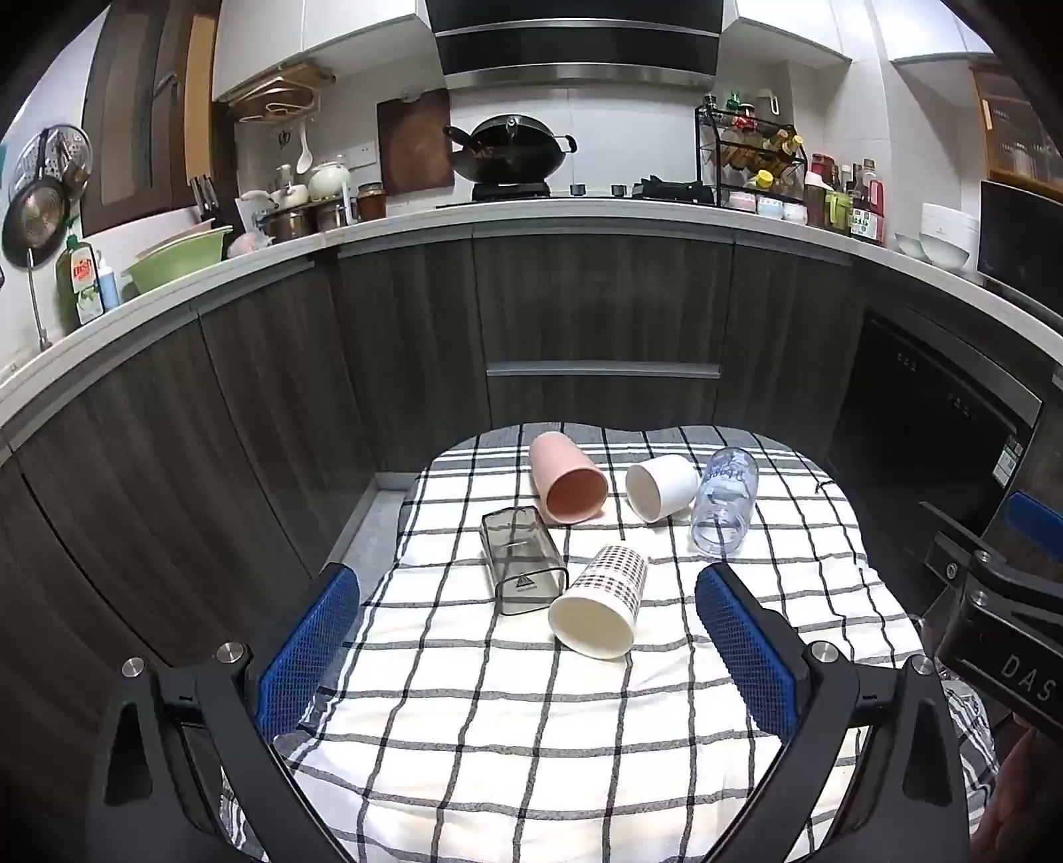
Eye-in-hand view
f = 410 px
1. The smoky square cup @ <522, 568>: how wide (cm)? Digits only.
6.3
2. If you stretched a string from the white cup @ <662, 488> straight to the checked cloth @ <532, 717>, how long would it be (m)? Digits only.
0.262
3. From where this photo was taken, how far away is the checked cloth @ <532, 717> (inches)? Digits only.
10.7
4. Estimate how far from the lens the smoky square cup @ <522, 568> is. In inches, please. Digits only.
13.3
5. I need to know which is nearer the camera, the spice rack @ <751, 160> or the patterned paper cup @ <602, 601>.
patterned paper cup
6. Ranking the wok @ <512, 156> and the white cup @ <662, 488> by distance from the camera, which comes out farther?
wok
